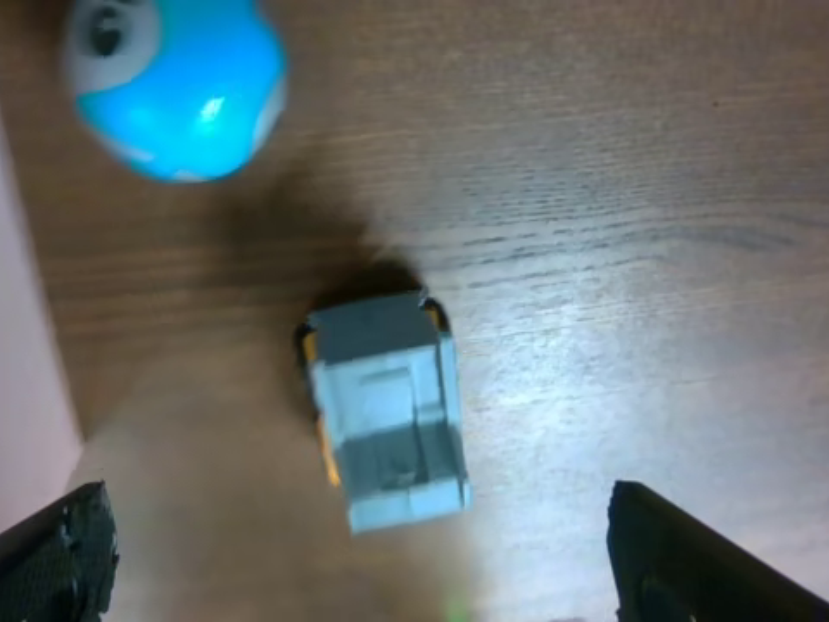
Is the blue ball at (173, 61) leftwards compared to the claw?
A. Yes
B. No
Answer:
A.
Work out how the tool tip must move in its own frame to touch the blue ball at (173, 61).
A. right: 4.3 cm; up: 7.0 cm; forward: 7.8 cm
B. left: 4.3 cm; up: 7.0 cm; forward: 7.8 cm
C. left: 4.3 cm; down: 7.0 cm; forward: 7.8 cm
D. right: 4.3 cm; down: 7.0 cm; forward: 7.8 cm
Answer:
B.
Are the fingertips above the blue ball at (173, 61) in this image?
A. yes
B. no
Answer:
B.
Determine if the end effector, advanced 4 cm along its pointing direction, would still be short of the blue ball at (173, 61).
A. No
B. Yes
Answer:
B.
